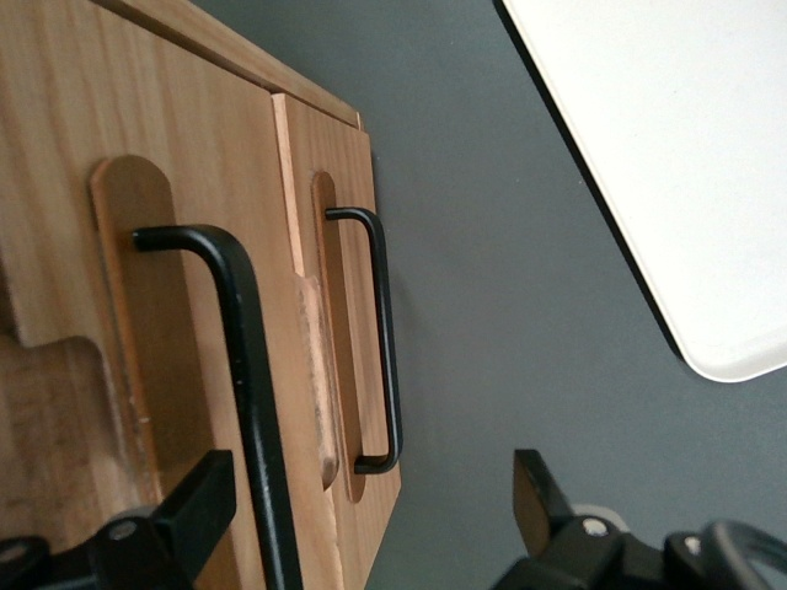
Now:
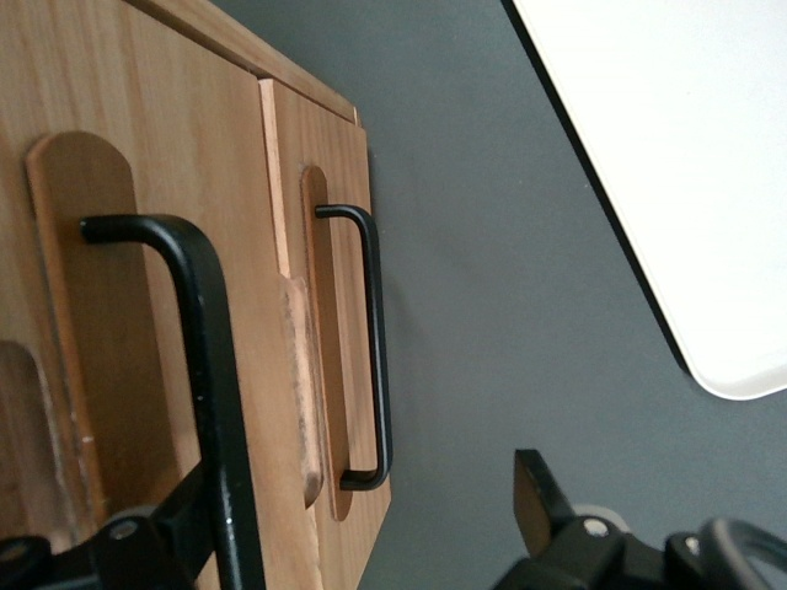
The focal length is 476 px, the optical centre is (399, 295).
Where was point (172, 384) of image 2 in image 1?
[208, 373]
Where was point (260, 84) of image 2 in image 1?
[272, 98]
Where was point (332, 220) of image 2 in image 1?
[341, 222]
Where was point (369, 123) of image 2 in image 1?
[370, 126]
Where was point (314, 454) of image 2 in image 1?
[329, 440]
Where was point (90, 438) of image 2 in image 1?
[146, 419]
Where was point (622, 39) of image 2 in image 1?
[611, 42]
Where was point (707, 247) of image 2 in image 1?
[697, 238]
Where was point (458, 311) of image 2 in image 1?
[460, 304]
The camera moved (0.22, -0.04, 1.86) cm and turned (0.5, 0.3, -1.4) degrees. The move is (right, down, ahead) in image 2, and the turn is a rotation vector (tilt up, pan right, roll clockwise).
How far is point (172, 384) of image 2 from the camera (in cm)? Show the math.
Match in image 1: (208, 373)
Lens distortion: small
Without the rotation = (208, 373) rotated by (-0.5, -0.3, 1.4) degrees = (203, 373)
Parallax in x = 203 − 172 = 31 px
Pixels from centre = 203 − 399 = -196 px
Depth = (focal length × move right − pixels from centre × move ahead) ÷ parallax = (476 × 0.22 − (-196) × 1.86) ÷ 31 = (104.72 − (-364.56)) ÷ 31 = 469.28 ÷ 31 = 15.1 cm
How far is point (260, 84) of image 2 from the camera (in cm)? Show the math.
Match in image 1: (272, 98)
Lens distortion: small
Without the rotation = (272, 98) rotated by (-0.5, -0.3, 1.4) degrees = (275, 100)
Parallax in y = 100 − 84 = 16 px
Pixels from centre = 100 − 295 = -195 px
Depth = (focal length × move down − pixels from centre × move ahead) ÷ parallax = (476 × (-0.04) − (-195) × 1.86) ÷ 16 = (-19.04 − (-362.7)) ÷ 16 = 343.66 ÷ 16 = 21.5 cm
